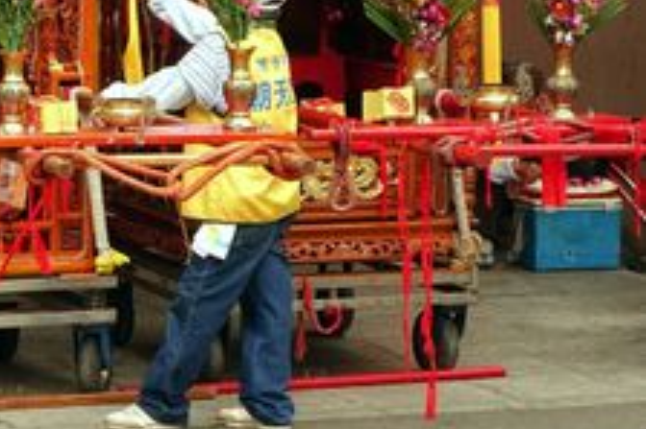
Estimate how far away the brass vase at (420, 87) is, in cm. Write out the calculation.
Opposite edges: (417, 43), (427, 122)
True span ≈ 30.2 cm
Apparent span = √((427 - 417)² + (122 - 43)²) = 80 px
Focal length ≈ 2980 px
Distance = focal length · true span / apparent span = 2980 · 30.2 / 80 = 1125.0 cm
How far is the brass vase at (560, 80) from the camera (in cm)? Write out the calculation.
Opposite edges: (562, 42), (562, 118)
True span ≈ 29.1 cm
Apparent span = 118 - 42 = 76 px
Distance = focal length · true span / apparent span = 2980 · 29.1 / 76 = 1141.0 cm
